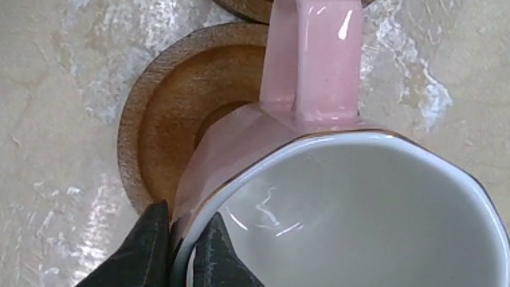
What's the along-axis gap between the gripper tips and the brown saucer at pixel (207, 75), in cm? About 9.1 centimeters.
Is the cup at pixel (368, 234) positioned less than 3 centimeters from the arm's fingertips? No.
